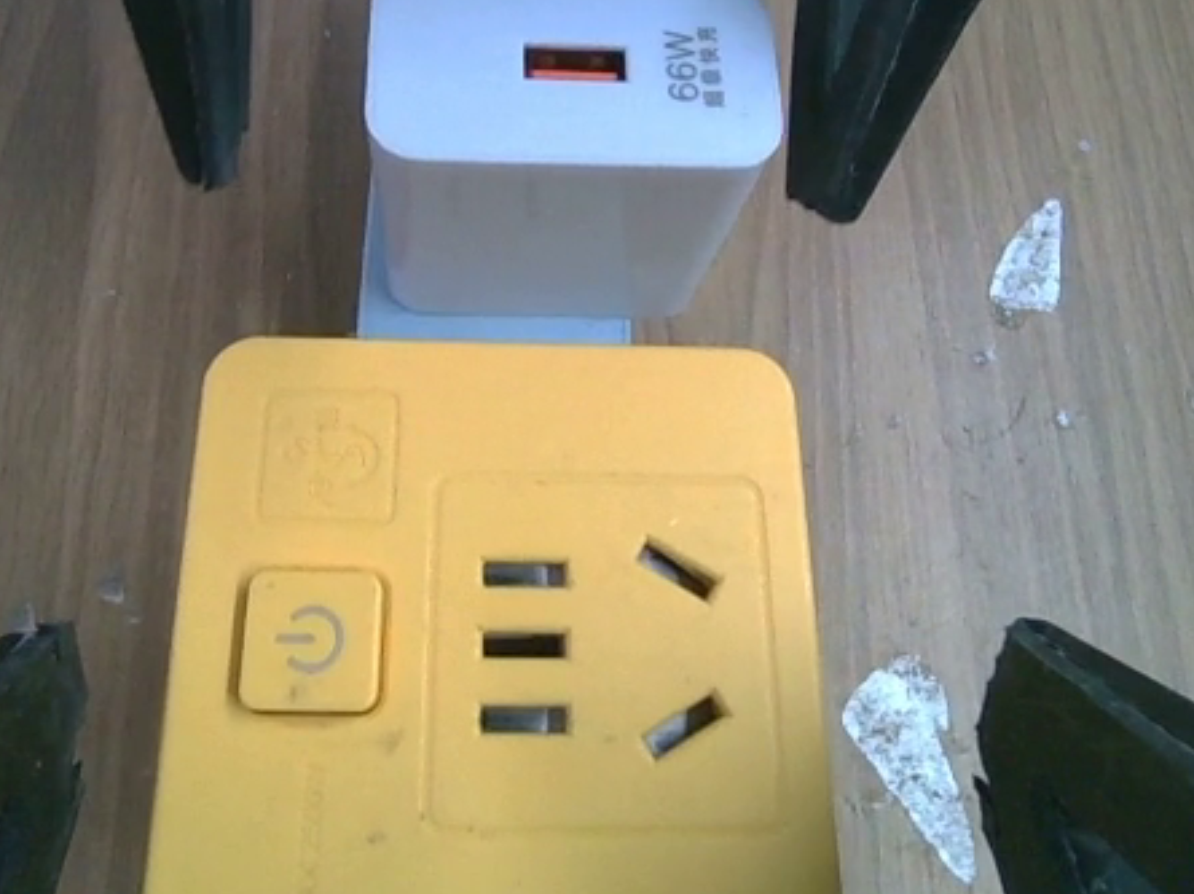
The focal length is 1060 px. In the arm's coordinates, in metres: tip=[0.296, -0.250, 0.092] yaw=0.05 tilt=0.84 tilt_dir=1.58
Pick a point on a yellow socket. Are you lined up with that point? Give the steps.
Yellow socket: at (497, 629)
Spot straight below the gripper: (527, 695)
Error right in the image ≈ -0.003 m
Error up in the image ≈ 0.005 m
Image right, in the arm's axes = (cos(yaw), sin(yaw)) = (cos(0.05), sin(0.05)) = (0.999, 0.050)
Image up, in the arm's axes = (-sin(yaw), cos(yaw)) = (-0.050, 0.999)
Move = error right × image right + error up × image up = -0.003 × (0.999, 0.050) + 0.005 × (-0.050, 0.999) = (-0.003, 0.005) m
New position = tip + move = (0.296, -0.250) + (-0.003, 0.005) = (0.293, -0.245) m
Distance to move = √((-0.003)² + 0.005²) = 0.006 m
Lined up (within 0.02 m)? 0.006 < 0.02, so yes
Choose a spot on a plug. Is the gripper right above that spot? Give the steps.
Plug: at (572, 132)
Spot straight below the gripper: (527, 695)
Error right in the image ≈ 0.007 m
Error up in the image ≈ 0.062 m
Image right, in the arm's axes = (cos(yaw), sin(yaw)) = (cos(0.05), sin(0.05)) = (0.999, 0.050)
Image up, in the arm's axes = (-sin(yaw), cos(yaw)) = (-0.050, 0.999)
Move = error right × image right + error up × image up = 0.007 × (0.999, 0.050) + 0.062 × (-0.050, 0.999) = (0.004, 0.062) m
New position = tip + move = (0.296, -0.250) + (0.004, 0.062) = (0.300, -0.188) m
Distance to move = √(0.004² + 0.062²) = 0.062 m
Lined up (within 0.02 m)? 0.062 ≥ 0.02, so no
